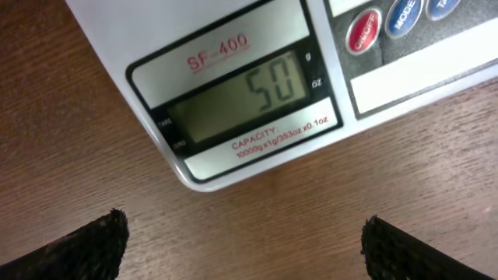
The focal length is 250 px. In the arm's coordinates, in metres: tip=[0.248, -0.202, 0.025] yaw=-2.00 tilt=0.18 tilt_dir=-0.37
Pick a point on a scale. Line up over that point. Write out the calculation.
Scale: at (234, 93)
Going straight down, the gripper lands at: (248, 187)
Error right in the picture ≈ -0.006 m
Error up in the picture ≈ 0.049 m
Picture right, in the arm's axes = (cos(yaw), sin(yaw)) = (cos(-2.00), sin(-2.00)) = (-0.416, -0.909)
Picture up, in the arm's axes = (-sin(yaw), cos(yaw)) = (0.909, -0.416)
Move = error right × picture right + error up × picture up = -0.006 × (-0.416, -0.909) + 0.049 × (0.909, -0.416) = (0.047, -0.015) m
Goal = tip + move = (0.248, -0.202) + (0.047, -0.015) = (0.295, -0.217) m
Length of the move = √(0.047² + (-0.015)²) = 0.049 m
Lined up already (within 0.02 m)? 0.049 ≥ 0.02, so no
